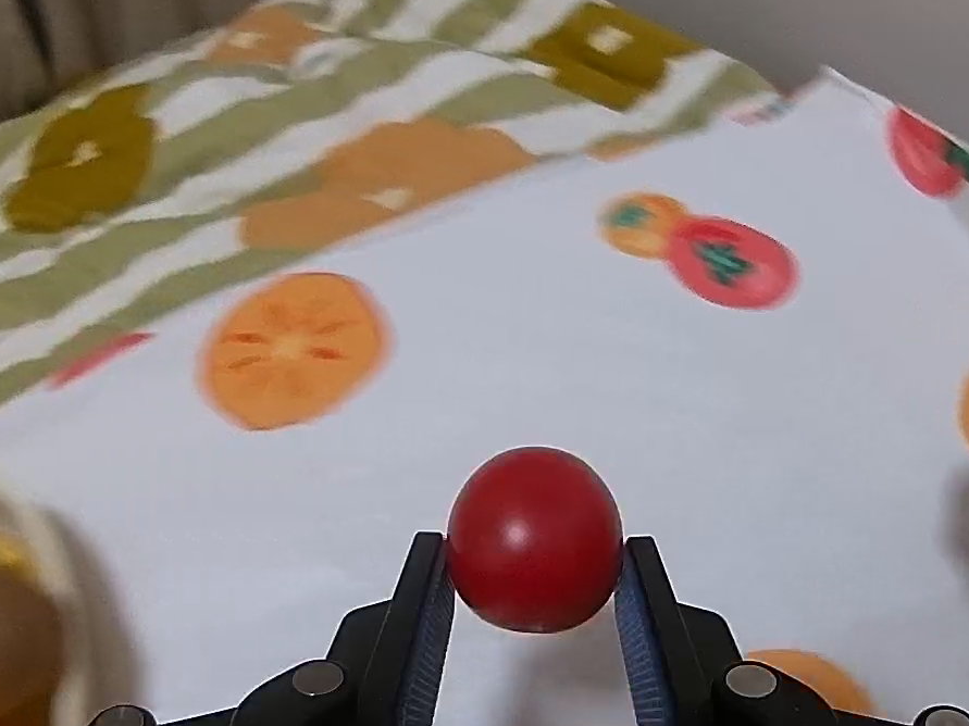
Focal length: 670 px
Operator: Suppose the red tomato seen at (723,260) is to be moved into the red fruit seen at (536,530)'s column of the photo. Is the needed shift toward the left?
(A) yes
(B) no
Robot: (A) yes
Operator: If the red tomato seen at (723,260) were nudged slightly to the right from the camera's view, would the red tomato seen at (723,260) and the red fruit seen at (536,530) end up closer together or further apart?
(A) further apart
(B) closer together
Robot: (A) further apart
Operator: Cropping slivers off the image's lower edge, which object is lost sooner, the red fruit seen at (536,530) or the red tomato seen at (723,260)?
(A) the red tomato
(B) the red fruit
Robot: (B) the red fruit
